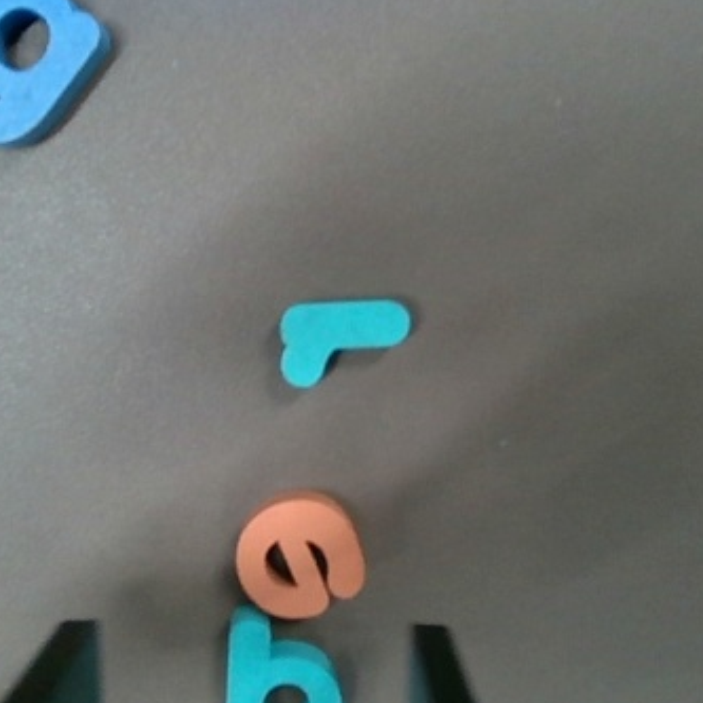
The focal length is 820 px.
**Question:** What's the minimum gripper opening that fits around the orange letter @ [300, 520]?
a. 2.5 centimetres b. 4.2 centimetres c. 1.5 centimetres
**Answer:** a. 2.5 centimetres

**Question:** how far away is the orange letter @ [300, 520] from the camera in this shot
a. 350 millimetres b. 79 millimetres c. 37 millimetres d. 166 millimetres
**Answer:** d. 166 millimetres

